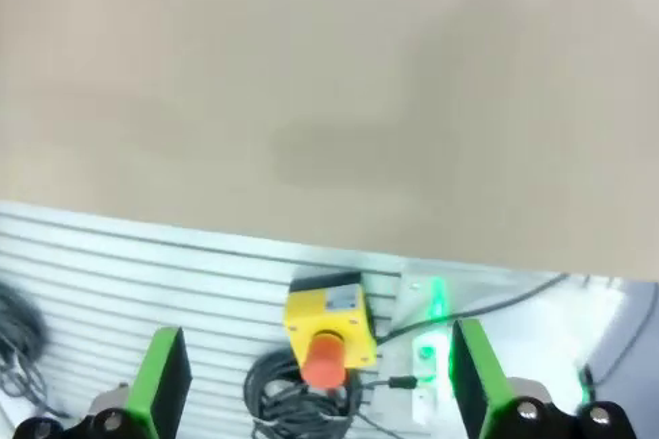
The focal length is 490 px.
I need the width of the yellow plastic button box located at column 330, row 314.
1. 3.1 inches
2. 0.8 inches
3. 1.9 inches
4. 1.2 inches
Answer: 1
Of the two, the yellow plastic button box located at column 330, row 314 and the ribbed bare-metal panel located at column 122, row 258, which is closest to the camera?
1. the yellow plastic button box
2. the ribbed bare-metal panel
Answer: 1
